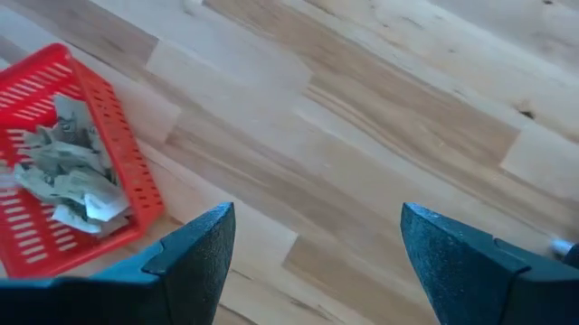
| point (181, 239) compared to point (564, 184), nearer | Point (181, 239) |
| distance camera to point (242, 118) | 26 centimetres |
| depth to point (298, 232) | 26 centimetres |
| point (208, 33) depth estimate | 26 centimetres |
| real distance point (208, 33) to point (166, 23) | 4 centimetres |
| distance from camera to point (390, 37) | 25 centimetres |
| point (166, 23) depth estimate | 26 centimetres |
